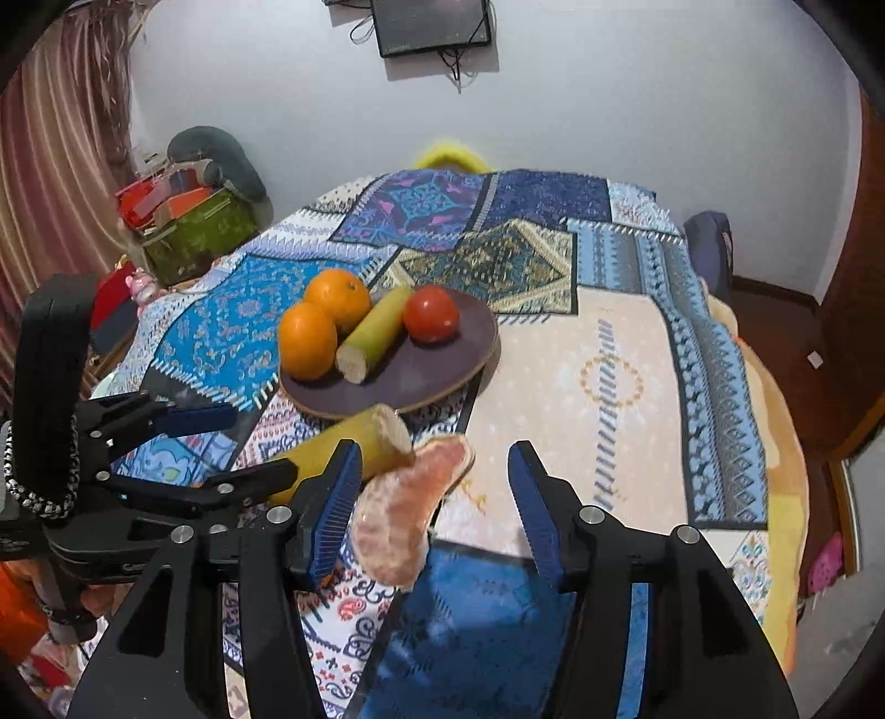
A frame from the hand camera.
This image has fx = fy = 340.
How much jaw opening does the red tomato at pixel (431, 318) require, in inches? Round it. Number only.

2

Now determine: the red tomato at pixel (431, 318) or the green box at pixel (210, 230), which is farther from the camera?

green box

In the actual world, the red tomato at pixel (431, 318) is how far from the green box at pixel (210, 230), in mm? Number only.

1450

